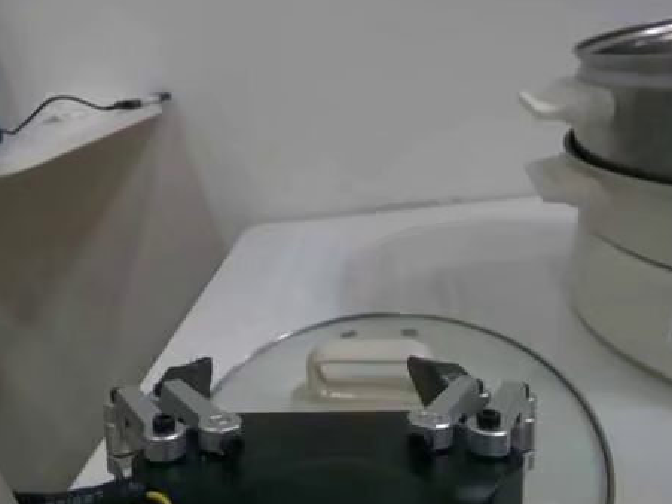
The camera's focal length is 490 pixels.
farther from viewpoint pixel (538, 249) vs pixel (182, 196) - Pixel (182, 196).
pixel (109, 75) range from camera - 70.1 cm.
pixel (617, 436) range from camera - 32.2 cm.
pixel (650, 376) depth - 36.2 cm.
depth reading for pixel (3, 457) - 106.7 cm.
